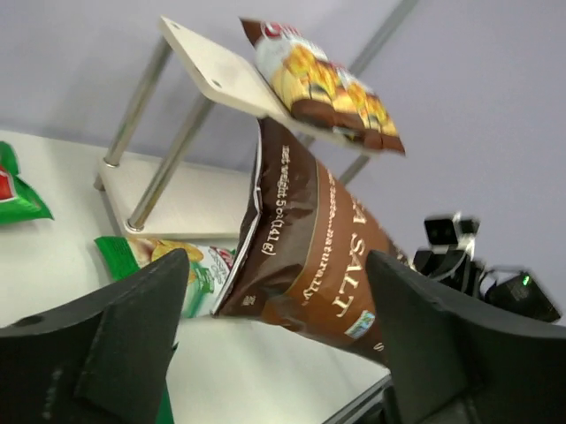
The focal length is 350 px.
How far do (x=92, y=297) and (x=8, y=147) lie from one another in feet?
2.006

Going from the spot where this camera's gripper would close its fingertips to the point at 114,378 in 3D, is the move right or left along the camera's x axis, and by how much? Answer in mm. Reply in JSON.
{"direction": "left", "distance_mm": 39}

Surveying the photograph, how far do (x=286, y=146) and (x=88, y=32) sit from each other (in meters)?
0.557

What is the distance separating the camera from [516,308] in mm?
400

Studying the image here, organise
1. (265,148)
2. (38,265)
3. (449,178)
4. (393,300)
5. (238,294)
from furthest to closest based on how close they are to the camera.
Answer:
(449,178), (38,265), (265,148), (238,294), (393,300)

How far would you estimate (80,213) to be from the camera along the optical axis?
615 mm

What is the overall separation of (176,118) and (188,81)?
0.335 ft

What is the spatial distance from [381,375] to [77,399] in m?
0.854

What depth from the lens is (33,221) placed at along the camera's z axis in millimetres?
549

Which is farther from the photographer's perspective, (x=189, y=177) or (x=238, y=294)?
(x=189, y=177)

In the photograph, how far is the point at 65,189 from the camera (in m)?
0.632

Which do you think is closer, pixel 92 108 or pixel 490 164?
pixel 92 108

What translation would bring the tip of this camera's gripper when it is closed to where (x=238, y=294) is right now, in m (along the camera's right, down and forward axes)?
(-0.028, 0.032, 0.074)

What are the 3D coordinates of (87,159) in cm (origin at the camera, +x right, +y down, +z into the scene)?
(-41.4, -11.8, 72.1)

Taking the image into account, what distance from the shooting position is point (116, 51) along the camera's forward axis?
0.649m

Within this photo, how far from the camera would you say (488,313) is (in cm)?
8.2

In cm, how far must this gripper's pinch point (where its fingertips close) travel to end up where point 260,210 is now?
8.9

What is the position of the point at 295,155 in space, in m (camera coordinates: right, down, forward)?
(0.009, -0.045, 0.259)

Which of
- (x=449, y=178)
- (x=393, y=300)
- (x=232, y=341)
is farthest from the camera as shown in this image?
(x=449, y=178)

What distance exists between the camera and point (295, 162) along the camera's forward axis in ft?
0.834

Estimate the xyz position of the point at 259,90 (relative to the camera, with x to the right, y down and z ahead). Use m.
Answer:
(-0.040, -0.202, 0.557)

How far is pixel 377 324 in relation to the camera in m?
0.275

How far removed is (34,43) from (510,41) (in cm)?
96.3

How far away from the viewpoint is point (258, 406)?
1.823 feet

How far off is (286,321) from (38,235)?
48.7 centimetres

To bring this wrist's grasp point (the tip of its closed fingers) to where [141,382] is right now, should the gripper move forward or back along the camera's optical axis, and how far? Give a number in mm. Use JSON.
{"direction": "back", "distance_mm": 51}
